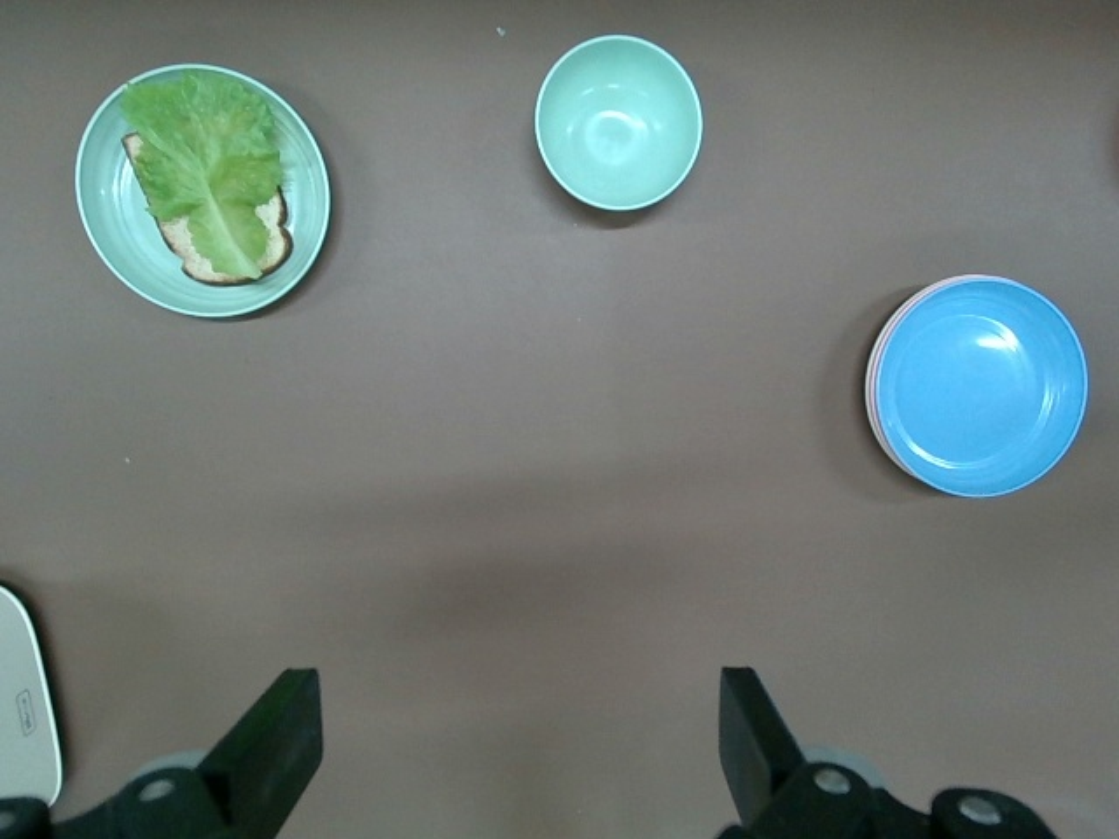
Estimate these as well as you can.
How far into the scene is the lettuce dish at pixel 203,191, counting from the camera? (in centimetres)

The lettuce dish at pixel 203,191 sits 54.5 centimetres from the camera.

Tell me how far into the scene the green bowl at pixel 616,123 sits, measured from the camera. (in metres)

The z-distance from the camera to the green bowl at pixel 616,123 is 0.576 metres.

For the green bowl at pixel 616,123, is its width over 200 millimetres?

no

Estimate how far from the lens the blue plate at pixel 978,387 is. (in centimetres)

The estimated depth of the blue plate at pixel 978,387 from the camera is 63.3 centimetres.

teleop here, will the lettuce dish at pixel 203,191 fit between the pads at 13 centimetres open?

no

